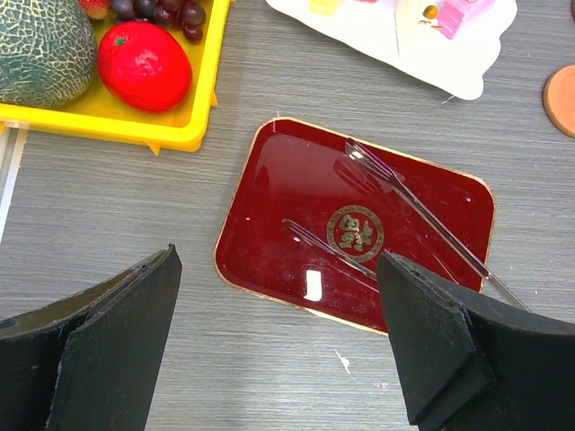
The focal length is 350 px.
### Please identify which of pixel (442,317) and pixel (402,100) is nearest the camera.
pixel (442,317)

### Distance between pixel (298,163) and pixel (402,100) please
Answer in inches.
5.3

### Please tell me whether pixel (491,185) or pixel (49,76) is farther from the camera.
pixel (491,185)

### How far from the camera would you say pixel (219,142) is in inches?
13.8

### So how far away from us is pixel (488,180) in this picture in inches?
14.1

